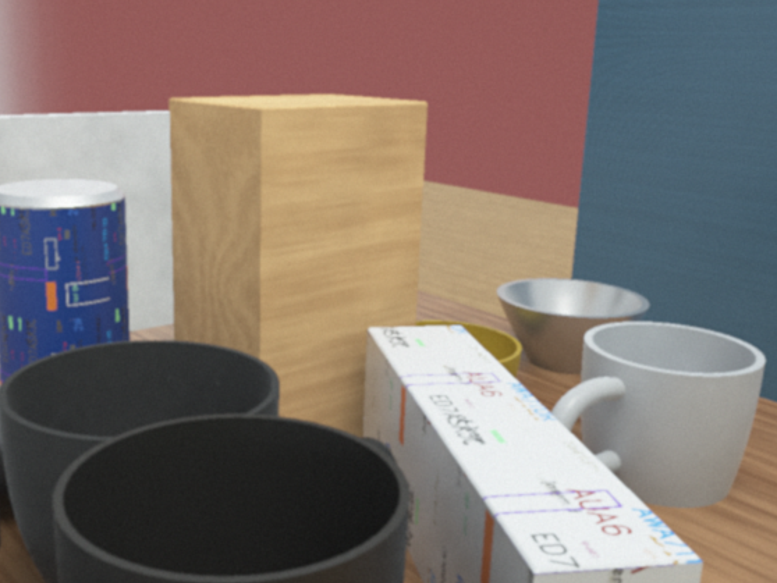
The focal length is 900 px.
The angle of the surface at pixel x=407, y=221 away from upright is 0°.
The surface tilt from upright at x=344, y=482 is 1°.
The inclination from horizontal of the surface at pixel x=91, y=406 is 86°.
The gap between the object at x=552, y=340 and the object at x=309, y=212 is 4.3 in.
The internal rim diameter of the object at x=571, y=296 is 3.3 in.
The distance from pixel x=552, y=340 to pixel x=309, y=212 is 8.5 in.
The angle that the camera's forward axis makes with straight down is 75°.
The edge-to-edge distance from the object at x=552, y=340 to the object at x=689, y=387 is 2.9 in.
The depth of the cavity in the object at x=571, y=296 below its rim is 1.6 in.
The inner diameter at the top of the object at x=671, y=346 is 2.7 in.
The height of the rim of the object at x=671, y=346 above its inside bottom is 2.3 in.
